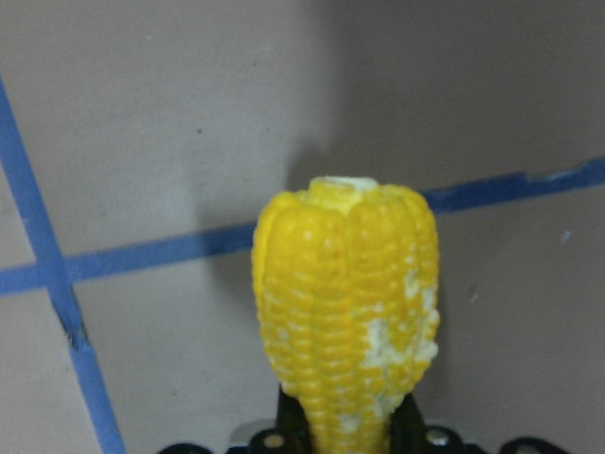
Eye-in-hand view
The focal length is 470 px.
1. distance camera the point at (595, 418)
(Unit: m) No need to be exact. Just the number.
0.20
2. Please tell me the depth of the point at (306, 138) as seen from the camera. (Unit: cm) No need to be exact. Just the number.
16
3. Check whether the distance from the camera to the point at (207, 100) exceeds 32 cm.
No.
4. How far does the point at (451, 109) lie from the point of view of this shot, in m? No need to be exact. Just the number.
0.16
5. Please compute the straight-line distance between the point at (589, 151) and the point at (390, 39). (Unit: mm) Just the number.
81
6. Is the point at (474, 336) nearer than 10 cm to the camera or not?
No.
